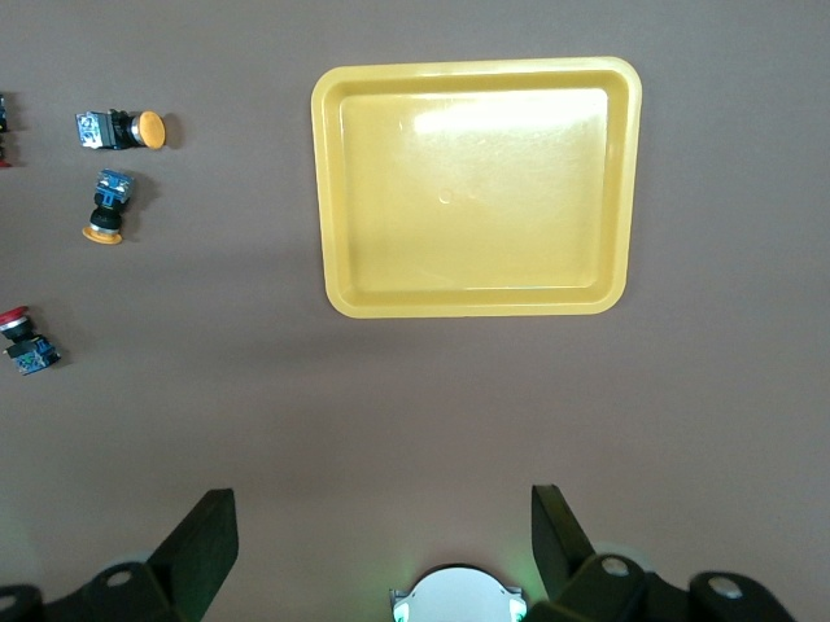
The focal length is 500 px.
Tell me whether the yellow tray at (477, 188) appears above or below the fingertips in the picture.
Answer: above
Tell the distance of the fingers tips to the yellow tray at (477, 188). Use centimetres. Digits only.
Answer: 44.4
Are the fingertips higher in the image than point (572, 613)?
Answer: yes
